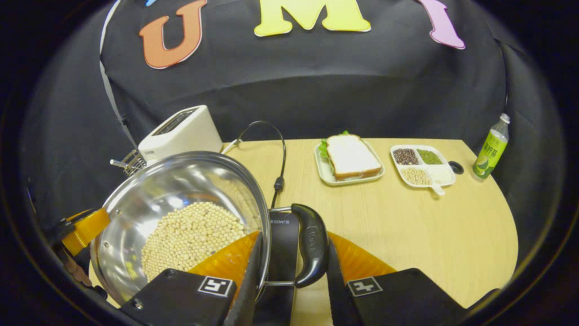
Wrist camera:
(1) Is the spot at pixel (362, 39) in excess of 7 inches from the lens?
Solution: yes
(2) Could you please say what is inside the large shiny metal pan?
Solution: Many small, round, pale beige pieces
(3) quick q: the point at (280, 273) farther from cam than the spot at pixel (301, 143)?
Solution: no
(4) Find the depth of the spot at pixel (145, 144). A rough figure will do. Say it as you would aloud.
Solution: twelve inches
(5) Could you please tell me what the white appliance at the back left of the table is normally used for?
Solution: Toasting bread
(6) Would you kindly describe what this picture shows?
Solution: A gripper with orange fingers is at a light wooden table holding various food and kitchen items, with a black cloth and colourful letters behind it.
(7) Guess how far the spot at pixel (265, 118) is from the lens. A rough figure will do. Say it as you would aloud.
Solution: twenty-five inches
